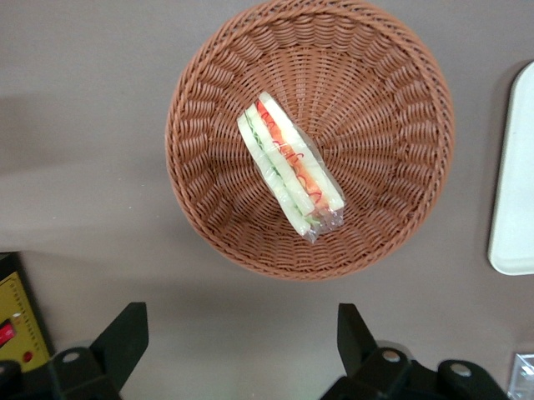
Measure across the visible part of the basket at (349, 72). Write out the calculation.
Actual span ~ 28.5 cm
Edges: (166, 140), (452, 140)
Apparent span = 452 - 166 = 286 px
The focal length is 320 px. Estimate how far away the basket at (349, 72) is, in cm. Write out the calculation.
Distance = focal length * actual span / apparent span = 320 * 28.5 / 286 = 31.9 cm
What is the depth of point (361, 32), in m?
0.30
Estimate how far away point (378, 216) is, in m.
0.38
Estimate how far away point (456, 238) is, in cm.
41.7
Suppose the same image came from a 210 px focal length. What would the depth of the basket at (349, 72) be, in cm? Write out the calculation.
Distance = focal length * actual span / apparent span = 210 * 28.5 / 286 = 20.9 cm
